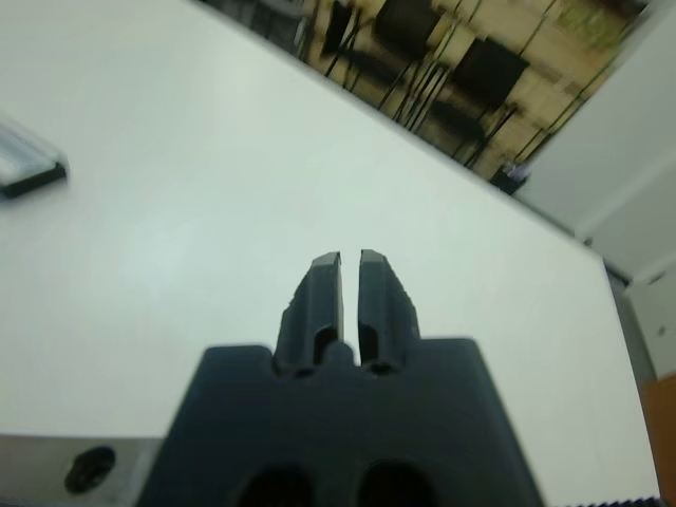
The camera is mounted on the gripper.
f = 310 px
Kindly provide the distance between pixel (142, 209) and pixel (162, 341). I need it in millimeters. 129
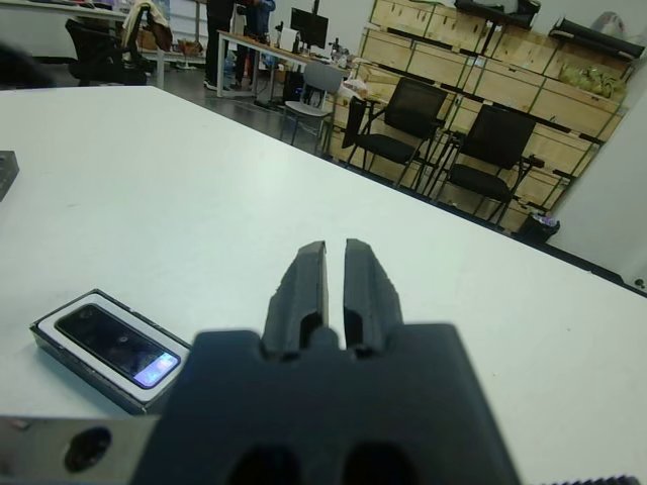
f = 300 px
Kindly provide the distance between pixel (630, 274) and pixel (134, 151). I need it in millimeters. 3024
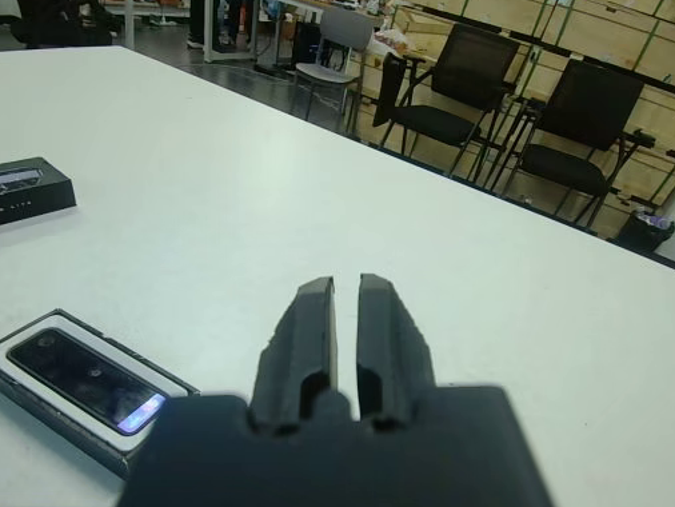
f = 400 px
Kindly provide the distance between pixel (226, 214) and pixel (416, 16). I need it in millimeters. 2717
